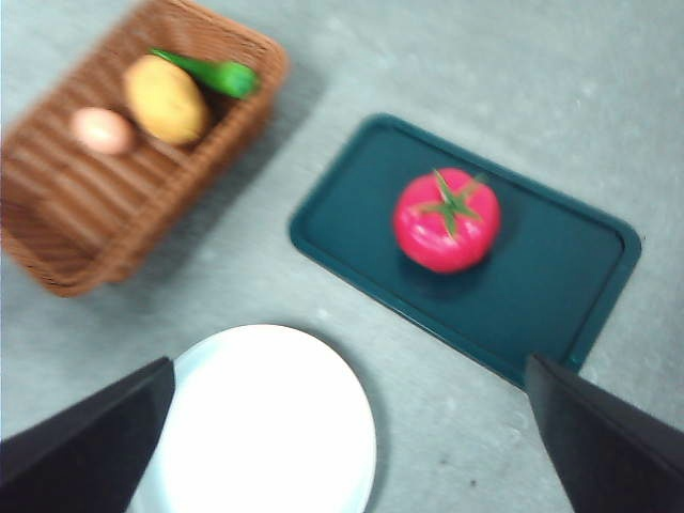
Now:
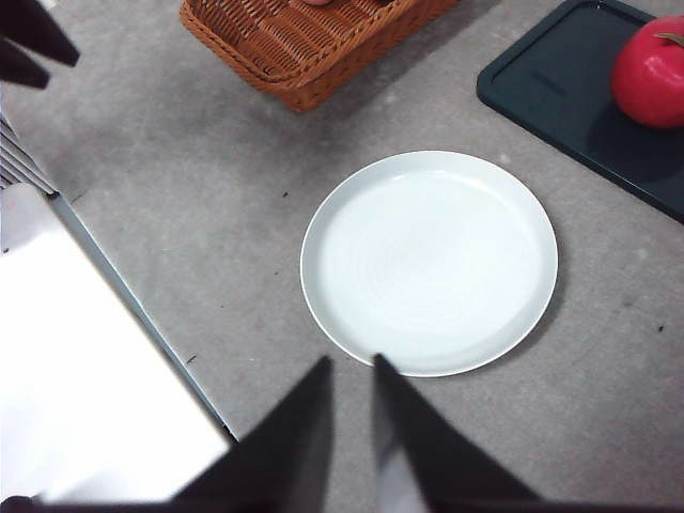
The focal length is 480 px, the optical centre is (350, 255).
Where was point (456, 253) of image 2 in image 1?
[288, 433]
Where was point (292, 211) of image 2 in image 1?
hidden
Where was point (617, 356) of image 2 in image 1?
out of view
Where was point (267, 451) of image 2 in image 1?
on the gripper
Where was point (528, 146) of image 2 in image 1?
[343, 297]
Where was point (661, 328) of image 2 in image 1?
[473, 483]
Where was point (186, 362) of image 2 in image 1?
out of view
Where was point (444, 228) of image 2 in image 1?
[273, 405]
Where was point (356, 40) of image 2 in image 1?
[149, 223]
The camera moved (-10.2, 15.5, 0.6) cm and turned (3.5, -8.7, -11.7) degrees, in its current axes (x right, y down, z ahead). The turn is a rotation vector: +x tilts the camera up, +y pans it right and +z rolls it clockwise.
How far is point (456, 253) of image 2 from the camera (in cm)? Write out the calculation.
In image 1: (288, 433)
Lens distortion: small
Corrected for the turn = (288, 433) rotated by (-3.5, 8.7, 11.7) degrees = (322, 455)
Disparity in y = 455 − 253 = 202 px
Pixels from centre = 455 − 255 = 200 px
Depth = (focal length × move down − pixels from centre × move ahead) / disparity = (480 × 15.5 − 200 × 0.6) / 202 = (7440 − 120) / 202 = 7320 / 202 = 36.2 cm
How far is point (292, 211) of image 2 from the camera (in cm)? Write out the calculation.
In image 1: hidden, so can't triangulate
Estimated depth ≈ 41.7 cm
